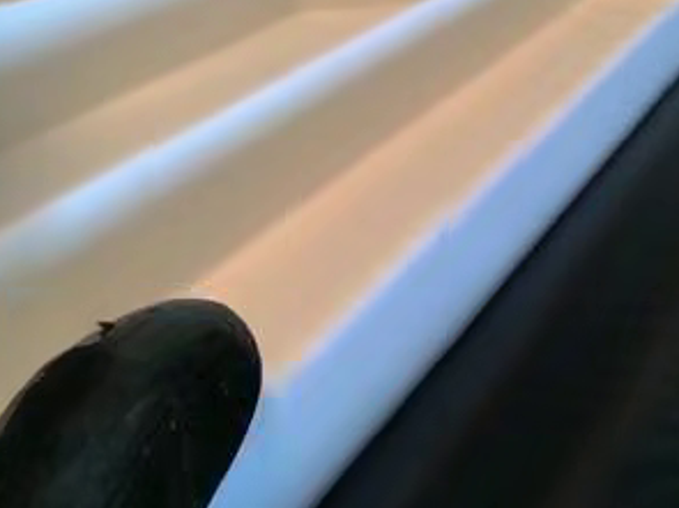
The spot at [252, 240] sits 17.5 centimetres from the camera.
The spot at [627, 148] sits 23.7 centimetres from the camera.
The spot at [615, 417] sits 16.4 centimetres from the camera.
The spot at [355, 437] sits 14.6 centimetres from the camera.
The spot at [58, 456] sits 7.0 centimetres from the camera.
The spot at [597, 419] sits 16.3 centimetres from the camera.
